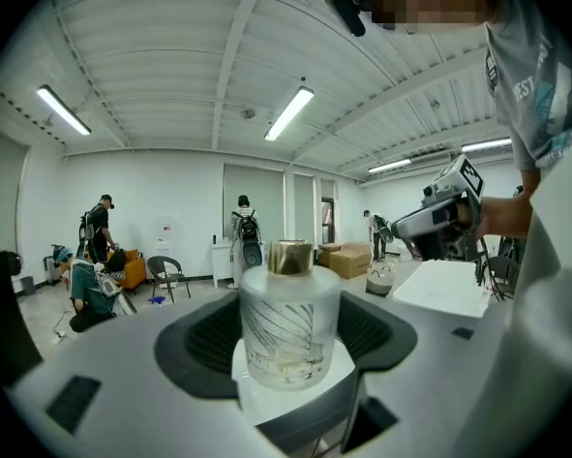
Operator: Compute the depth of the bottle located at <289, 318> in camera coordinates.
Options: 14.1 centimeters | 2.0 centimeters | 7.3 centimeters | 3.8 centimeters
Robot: 7.3 centimeters
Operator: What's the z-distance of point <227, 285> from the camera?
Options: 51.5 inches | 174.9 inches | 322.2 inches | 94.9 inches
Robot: 94.9 inches
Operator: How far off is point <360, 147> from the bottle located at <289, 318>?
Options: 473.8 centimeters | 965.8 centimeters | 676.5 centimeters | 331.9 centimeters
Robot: 331.9 centimeters
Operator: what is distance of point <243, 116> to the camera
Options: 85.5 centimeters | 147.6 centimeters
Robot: 147.6 centimeters
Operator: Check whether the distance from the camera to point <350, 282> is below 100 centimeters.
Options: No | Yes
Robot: No
